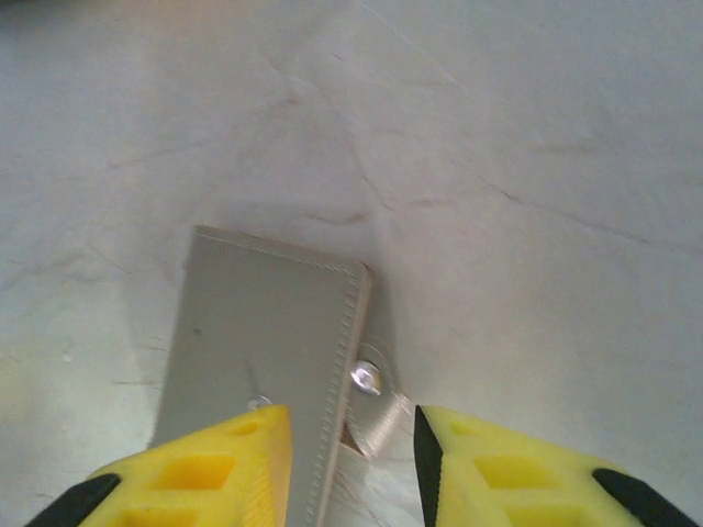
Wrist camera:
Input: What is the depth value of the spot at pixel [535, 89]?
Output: 5.2 inches
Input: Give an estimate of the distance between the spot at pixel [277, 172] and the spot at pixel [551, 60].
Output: 3.9 inches
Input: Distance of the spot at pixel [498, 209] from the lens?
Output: 5.3 inches
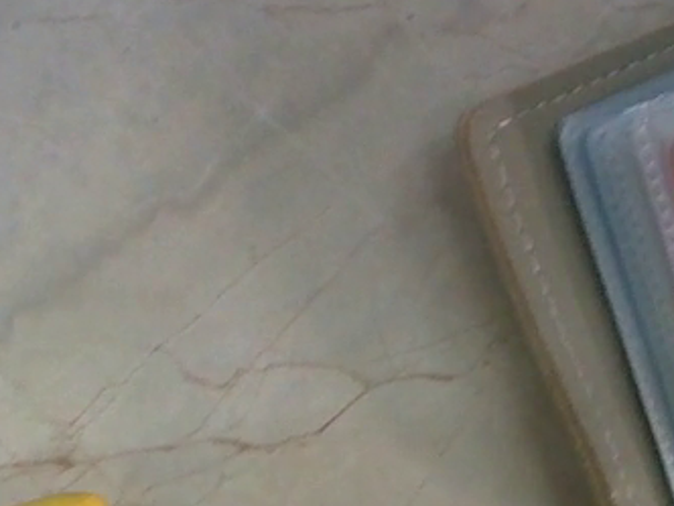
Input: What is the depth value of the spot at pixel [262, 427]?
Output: 4.3 inches
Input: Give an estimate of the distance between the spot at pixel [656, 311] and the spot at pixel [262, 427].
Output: 2.1 inches
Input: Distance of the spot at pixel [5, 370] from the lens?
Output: 4.1 inches
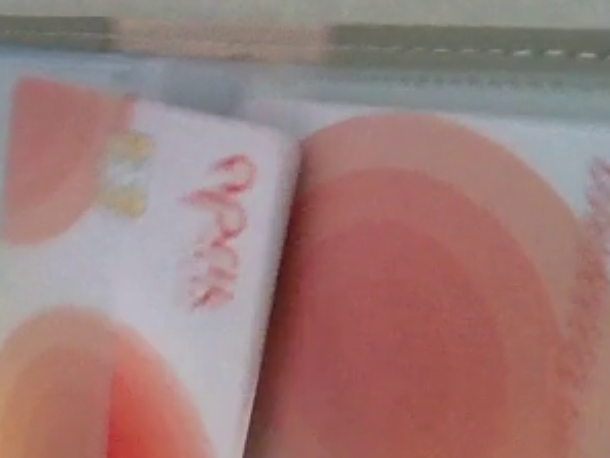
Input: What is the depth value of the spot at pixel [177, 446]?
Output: 4.5 inches
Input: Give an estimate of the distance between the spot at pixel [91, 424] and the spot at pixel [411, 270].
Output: 2.2 inches
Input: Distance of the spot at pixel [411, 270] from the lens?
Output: 4.1 inches
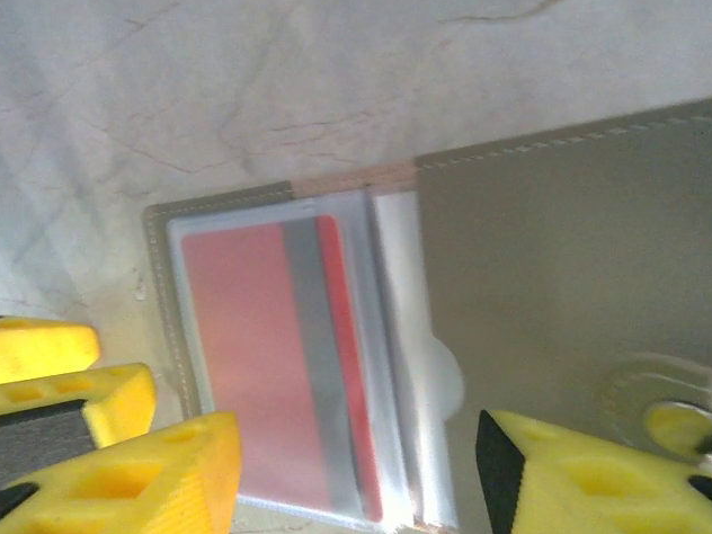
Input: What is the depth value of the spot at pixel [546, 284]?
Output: 4.0 inches
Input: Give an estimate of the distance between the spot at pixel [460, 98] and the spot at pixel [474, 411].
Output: 3.1 inches
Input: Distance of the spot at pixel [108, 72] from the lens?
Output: 6.1 inches
